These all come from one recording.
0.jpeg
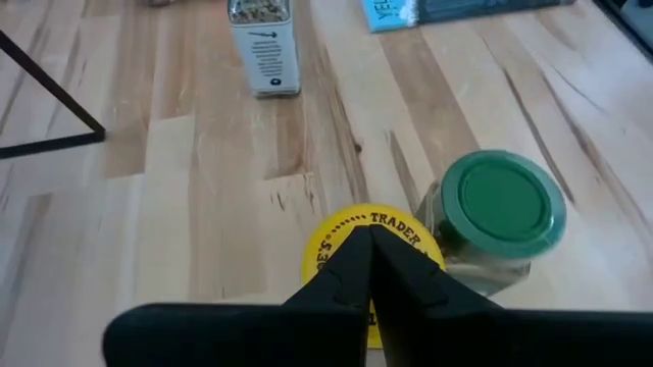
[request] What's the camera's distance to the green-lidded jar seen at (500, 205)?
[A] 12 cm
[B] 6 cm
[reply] A
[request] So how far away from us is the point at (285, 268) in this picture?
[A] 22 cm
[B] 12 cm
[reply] A
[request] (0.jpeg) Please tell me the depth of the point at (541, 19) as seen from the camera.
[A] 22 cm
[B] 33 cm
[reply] B
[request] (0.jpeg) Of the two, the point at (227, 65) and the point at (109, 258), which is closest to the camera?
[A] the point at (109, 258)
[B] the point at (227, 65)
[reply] A
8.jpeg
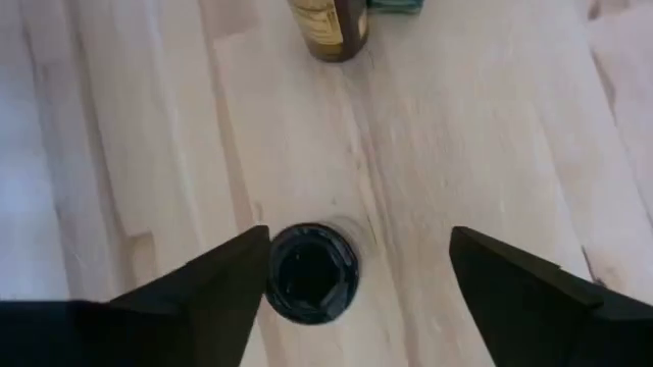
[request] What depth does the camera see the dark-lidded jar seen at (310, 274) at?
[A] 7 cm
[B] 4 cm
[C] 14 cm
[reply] C
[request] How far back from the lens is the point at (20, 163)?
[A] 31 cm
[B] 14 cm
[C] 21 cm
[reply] A
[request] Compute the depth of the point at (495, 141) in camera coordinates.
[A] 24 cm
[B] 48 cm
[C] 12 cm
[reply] A
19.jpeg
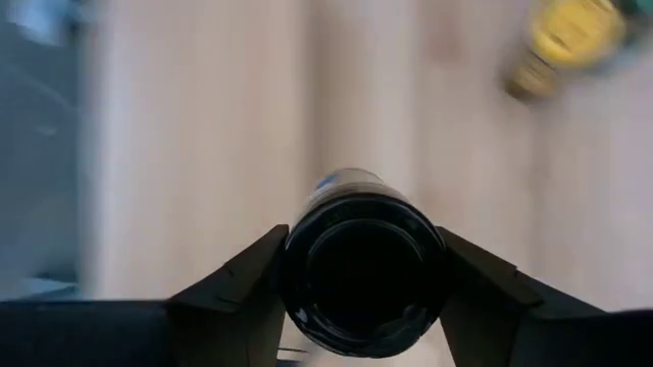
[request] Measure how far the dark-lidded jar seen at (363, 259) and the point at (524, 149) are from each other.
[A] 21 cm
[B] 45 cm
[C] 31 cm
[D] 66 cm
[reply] C
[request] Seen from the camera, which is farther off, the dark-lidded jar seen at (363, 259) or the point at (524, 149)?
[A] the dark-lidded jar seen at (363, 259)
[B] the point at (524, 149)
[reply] B
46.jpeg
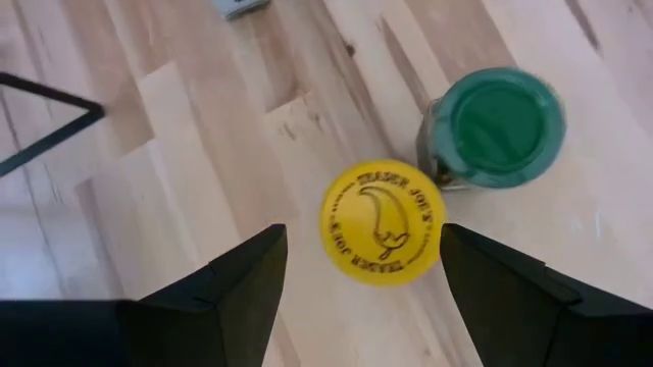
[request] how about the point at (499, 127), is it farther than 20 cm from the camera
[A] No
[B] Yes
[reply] A
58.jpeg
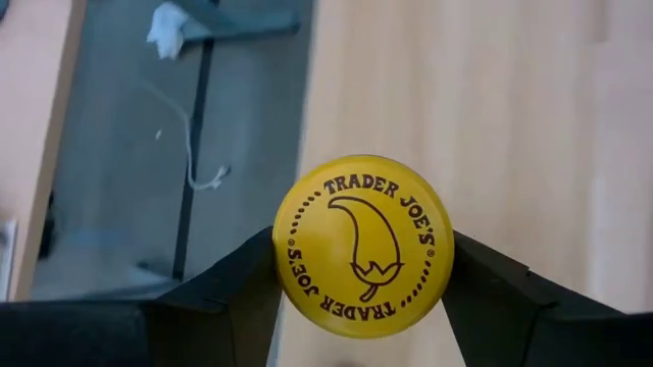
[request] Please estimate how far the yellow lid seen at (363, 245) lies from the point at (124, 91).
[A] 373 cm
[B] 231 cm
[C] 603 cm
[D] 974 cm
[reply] B
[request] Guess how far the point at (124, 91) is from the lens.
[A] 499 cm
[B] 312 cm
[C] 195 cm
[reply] C
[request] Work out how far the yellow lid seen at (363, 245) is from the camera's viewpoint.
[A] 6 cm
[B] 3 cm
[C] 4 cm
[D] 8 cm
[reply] D
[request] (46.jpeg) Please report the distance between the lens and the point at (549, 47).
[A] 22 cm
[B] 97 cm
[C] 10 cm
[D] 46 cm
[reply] A
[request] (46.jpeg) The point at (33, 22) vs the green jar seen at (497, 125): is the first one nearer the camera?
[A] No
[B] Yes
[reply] A
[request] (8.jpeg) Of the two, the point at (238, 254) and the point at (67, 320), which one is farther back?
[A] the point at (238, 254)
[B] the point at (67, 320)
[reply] A
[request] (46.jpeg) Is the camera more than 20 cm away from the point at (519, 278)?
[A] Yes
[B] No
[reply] B
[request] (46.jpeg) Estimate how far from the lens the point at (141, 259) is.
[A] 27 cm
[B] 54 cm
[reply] A
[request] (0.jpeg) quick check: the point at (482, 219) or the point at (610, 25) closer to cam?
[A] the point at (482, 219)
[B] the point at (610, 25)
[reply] A
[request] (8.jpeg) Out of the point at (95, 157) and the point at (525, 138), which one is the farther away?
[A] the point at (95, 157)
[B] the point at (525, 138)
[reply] A
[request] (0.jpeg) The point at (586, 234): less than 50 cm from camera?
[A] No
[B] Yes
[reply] B
